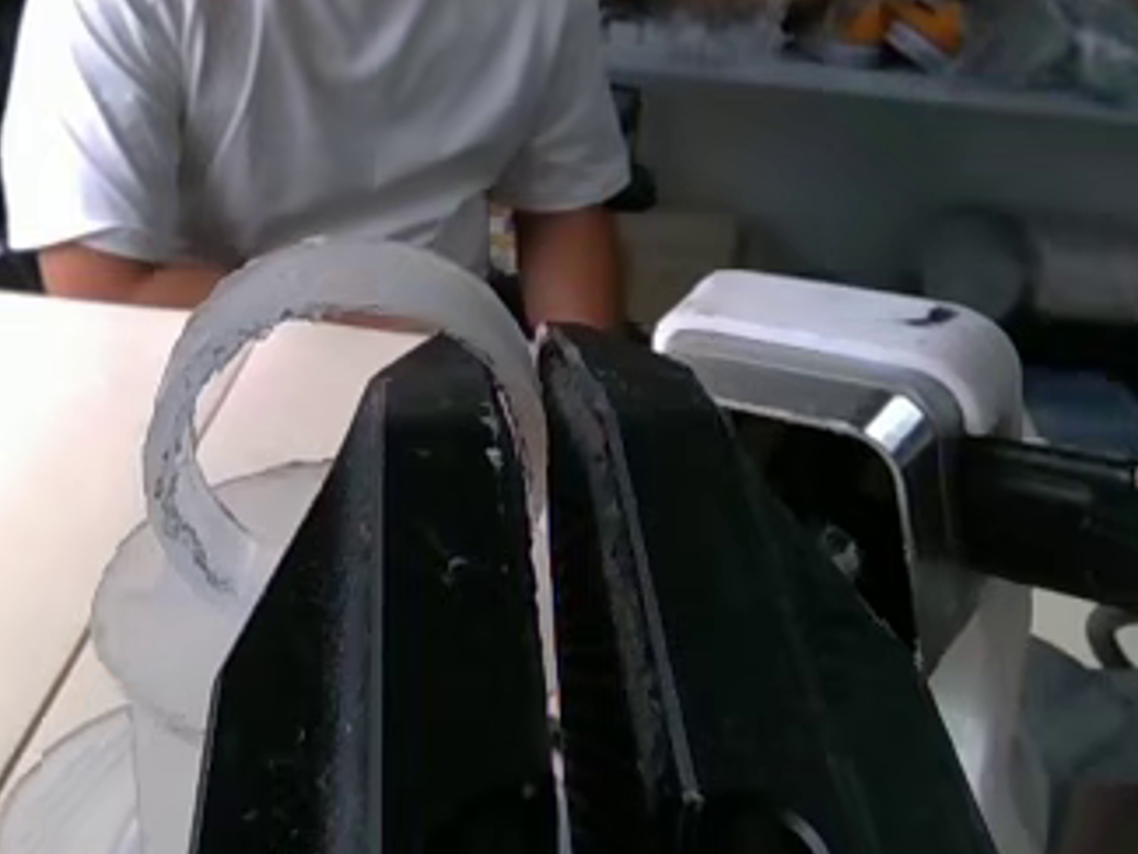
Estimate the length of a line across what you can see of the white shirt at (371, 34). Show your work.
Real size ≈ 45.0 cm
Endpoints: (24, 30), (598, 38)
Apparent size = sqrt((598 - 24)^2 + (38 - 30)^2) = 574 px
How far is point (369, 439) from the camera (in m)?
0.08
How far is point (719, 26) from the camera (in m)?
1.55
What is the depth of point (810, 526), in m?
0.17
